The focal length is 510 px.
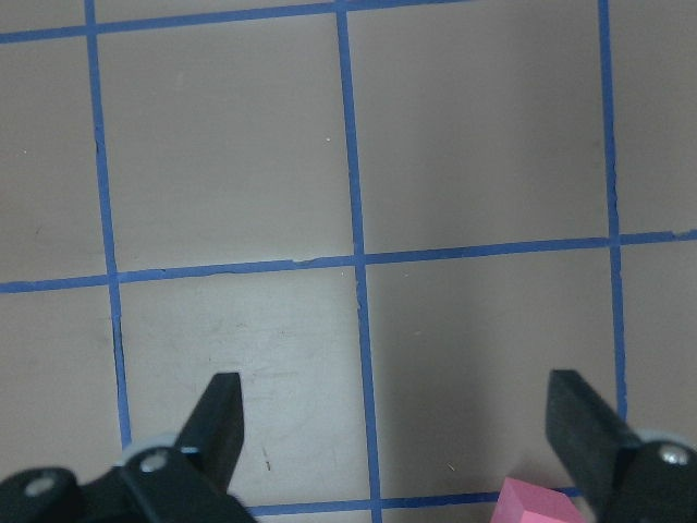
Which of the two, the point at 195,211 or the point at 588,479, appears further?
the point at 195,211

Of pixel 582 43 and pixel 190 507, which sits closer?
pixel 190 507

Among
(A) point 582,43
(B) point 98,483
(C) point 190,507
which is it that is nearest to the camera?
(C) point 190,507

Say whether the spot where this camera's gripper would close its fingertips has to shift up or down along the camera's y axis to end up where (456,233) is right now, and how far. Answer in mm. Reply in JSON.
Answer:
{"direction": "up", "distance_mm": 63}

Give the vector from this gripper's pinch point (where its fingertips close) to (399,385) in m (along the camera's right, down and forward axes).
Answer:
(0.028, 0.081, 0.325)

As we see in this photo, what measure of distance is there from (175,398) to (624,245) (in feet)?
1.471

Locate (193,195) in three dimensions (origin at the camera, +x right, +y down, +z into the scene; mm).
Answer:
(-154, -60, 481)

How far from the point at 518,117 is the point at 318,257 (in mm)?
227

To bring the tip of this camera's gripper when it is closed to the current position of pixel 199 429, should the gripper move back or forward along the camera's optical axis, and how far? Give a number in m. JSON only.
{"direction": "back", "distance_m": 0.046}

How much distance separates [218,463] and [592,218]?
0.444 meters

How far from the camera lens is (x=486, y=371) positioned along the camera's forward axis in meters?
0.482

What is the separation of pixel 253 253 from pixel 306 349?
10.4 centimetres

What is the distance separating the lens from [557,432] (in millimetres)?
137

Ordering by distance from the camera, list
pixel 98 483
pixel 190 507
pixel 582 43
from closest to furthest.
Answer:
1. pixel 190 507
2. pixel 98 483
3. pixel 582 43

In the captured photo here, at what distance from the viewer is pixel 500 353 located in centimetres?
48.1

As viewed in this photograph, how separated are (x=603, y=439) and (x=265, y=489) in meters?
0.446

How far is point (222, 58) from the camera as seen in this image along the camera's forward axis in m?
0.474

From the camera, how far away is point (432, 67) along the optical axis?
47.1 centimetres

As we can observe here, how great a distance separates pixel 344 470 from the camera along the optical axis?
48.8 cm

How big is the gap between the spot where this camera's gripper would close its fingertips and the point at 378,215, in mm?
329

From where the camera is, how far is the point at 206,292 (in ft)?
1.589

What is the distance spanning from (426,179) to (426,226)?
4.4 centimetres

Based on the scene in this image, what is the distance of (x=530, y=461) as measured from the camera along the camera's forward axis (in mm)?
485

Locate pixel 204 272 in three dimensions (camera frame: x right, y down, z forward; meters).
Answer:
(-0.145, 0.013, 0.484)

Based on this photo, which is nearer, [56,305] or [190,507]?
[190,507]

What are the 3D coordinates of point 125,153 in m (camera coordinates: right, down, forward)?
(-0.218, -0.100, 0.480)

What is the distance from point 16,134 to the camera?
0.481 m
